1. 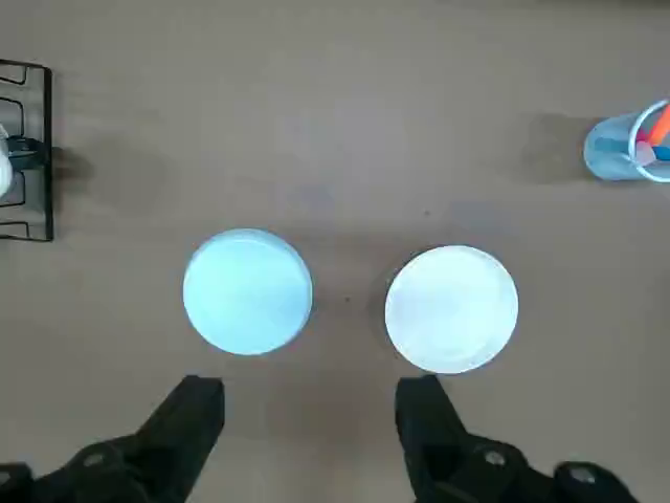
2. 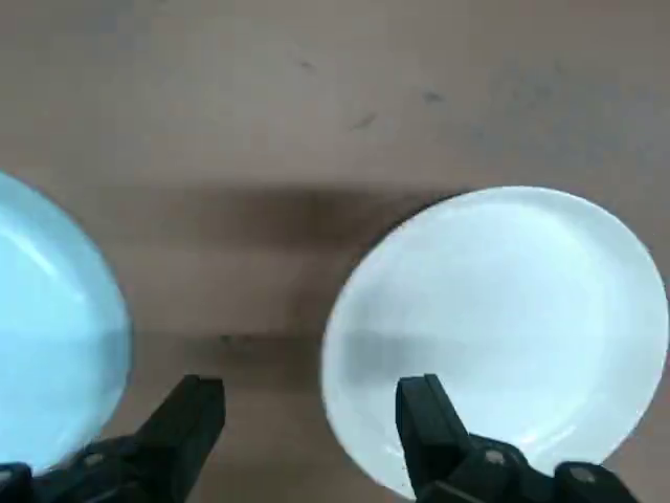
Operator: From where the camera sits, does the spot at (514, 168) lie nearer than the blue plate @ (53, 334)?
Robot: no
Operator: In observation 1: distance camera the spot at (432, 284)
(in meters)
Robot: I'd estimate 0.564 m.
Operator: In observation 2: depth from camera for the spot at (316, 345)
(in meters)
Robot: 0.222 m from the camera.
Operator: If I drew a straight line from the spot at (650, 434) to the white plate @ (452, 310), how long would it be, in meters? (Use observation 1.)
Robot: It comes to 0.378 m.
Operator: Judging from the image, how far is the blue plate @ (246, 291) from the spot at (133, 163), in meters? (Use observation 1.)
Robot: I'd say 0.229 m.
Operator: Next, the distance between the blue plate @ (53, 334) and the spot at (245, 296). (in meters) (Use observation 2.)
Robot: roughly 0.086 m
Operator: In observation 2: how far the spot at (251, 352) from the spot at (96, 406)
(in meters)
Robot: Roughly 0.077 m in a straight line.
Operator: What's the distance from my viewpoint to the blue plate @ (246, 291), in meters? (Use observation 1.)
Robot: Somewhere near 0.537 m.
